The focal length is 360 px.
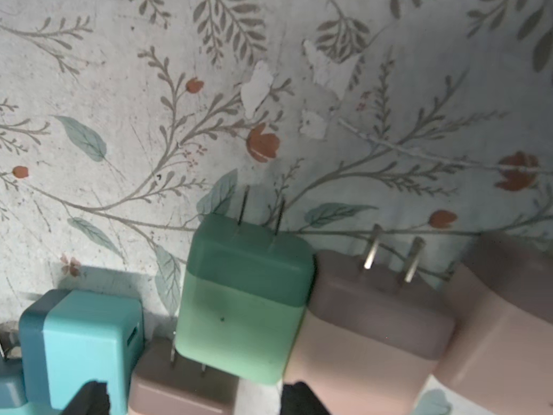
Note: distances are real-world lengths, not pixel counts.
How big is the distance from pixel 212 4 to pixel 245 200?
0.221 ft

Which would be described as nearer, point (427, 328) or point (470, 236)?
point (427, 328)

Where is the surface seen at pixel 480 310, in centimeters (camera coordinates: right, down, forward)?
(5.7, 2.8, 12.0)

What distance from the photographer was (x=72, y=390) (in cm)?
13.3

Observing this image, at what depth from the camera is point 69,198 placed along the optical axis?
0.142m

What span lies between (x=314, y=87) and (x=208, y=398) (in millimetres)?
113

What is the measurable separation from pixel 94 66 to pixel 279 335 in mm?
117

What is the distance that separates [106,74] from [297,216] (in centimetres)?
9.1

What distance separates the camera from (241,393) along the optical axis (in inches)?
6.29

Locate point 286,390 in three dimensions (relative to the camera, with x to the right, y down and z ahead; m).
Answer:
(0.002, 0.047, 0.104)

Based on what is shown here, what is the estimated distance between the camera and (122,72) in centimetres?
12.9

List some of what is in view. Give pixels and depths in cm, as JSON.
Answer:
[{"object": "mint plug", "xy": [242, 304], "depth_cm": 12.3}]

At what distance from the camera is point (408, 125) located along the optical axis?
0.434 ft

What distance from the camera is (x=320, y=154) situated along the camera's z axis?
0.444 feet

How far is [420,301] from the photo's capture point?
12.4cm

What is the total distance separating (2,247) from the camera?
0.148 metres
